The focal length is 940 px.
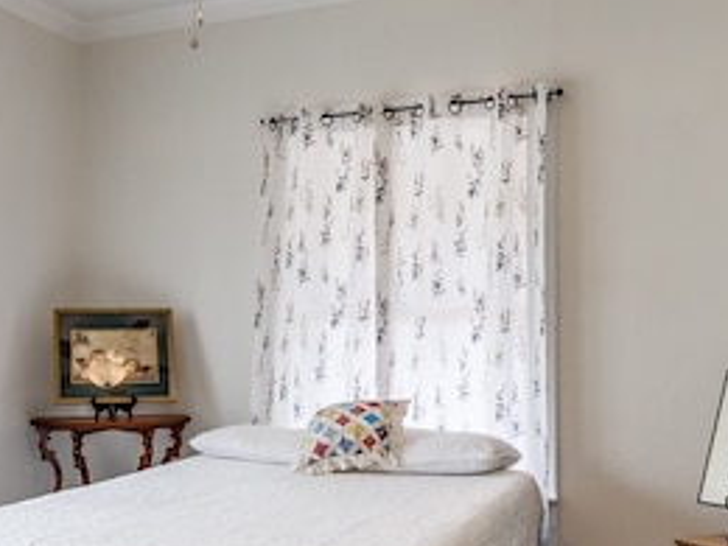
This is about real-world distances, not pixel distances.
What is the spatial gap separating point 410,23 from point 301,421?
5.90 ft

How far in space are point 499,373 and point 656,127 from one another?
44.2 inches

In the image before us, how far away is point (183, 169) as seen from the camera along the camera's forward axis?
4555mm

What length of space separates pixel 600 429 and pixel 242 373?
1.59m

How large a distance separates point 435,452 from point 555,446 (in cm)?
61

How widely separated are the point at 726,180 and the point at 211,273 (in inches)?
86.0

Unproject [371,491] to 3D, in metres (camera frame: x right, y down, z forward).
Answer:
(0.02, 0.74, 3.17)

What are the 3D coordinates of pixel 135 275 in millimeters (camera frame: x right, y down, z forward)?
(-1147, 12, 4598)

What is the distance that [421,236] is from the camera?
414cm

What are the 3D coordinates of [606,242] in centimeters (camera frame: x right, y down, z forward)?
(93, -11, 396)

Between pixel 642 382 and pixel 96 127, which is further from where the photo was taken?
pixel 96 127

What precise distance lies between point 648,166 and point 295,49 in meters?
1.61

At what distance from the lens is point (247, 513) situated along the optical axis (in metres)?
2.72

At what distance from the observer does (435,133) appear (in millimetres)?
4159

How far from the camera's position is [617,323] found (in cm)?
393

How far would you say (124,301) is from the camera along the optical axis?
4.61m

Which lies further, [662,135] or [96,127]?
[96,127]

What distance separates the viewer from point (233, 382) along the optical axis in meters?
4.40

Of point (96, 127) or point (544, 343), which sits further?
point (96, 127)

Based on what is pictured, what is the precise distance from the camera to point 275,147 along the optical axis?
4376mm

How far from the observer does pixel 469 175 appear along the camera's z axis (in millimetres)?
4097
